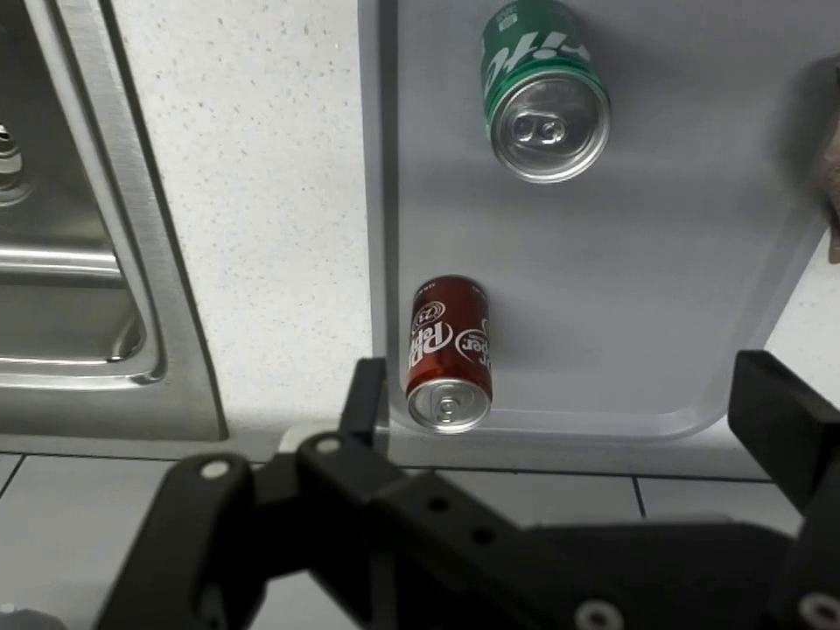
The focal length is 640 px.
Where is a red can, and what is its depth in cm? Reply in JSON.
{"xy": [449, 340], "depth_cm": 41.8}
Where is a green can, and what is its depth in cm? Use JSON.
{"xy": [543, 96], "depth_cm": 27.7}
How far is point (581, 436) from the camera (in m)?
0.584
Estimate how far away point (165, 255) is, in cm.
46.5
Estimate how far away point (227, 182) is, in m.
0.426
